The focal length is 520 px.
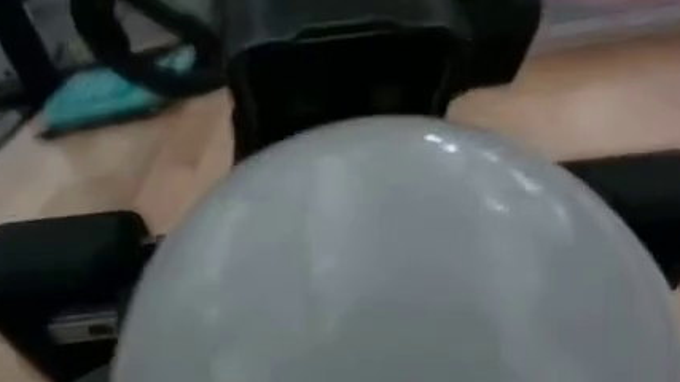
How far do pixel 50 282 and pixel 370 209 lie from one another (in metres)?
0.106

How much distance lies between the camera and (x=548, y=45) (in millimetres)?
451

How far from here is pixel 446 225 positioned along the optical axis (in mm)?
61

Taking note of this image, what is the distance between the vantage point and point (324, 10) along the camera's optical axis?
0.106 m

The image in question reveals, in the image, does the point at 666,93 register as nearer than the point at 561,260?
No

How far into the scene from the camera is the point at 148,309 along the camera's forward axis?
64mm

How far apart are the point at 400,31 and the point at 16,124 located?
2.012 feet

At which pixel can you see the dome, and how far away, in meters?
(402,333), 0.055 meters

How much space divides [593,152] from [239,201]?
31.3 centimetres

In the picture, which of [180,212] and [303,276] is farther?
[180,212]

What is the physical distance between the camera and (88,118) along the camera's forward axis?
20.38 inches

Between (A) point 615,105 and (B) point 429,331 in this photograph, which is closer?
(B) point 429,331

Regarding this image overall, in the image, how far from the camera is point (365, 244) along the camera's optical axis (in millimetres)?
60

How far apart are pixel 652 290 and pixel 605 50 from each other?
0.446 m

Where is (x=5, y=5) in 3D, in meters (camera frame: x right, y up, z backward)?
(-0.365, 0.202, -0.567)

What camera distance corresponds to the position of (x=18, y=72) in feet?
1.979

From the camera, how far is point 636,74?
40.4 cm

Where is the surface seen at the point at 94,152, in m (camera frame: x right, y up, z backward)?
(-0.225, 0.036, -0.474)
